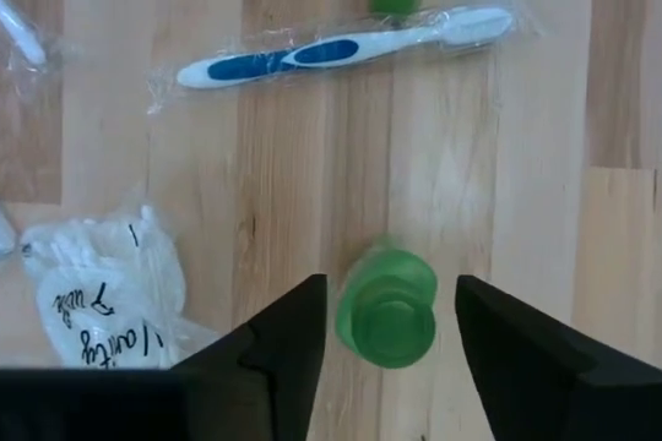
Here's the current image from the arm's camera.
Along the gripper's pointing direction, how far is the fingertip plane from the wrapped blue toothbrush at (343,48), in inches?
4.3 inches
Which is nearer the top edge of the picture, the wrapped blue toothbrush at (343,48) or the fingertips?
the wrapped blue toothbrush at (343,48)
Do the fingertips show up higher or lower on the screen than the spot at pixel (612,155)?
lower
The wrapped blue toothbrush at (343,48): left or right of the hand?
left
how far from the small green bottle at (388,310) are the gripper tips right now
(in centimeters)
0.6 centimeters
